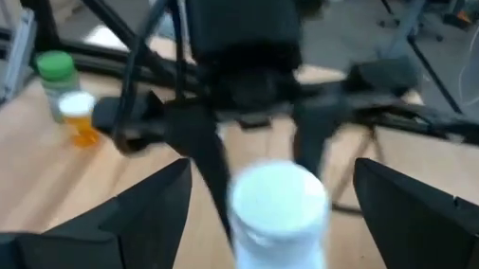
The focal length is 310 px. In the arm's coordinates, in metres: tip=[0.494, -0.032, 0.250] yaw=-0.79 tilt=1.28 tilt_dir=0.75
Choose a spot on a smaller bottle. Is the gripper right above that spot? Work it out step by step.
Smaller bottle: pixel (77, 101)
Spot straight below the gripper: below the picture
Offset right in the picture ≈ -0.212 m
Offset up in the picture ≈ 0.258 m
Picture right, in the arm's axes = (cos(yaw), sin(yaw)) = (cos(-0.79), sin(-0.79)) = (0.704, -0.710)
Picture up, in the arm's axes = (-sin(yaw), cos(yaw)) = (0.710, 0.704)
Move = offset right · picture right + offset up · picture up = -0.212 · (0.704, -0.710) + 0.258 · (0.710, 0.704) = (0.034, 0.332) m
Target = tip + move = (0.494, -0.032) + (0.034, 0.332) = (0.528, 0.300) m
Distance to move = √(0.034² + 0.332²) = 0.334 m
Lined up (within 0.02 m)? 0.334 ≥ 0.02, so no
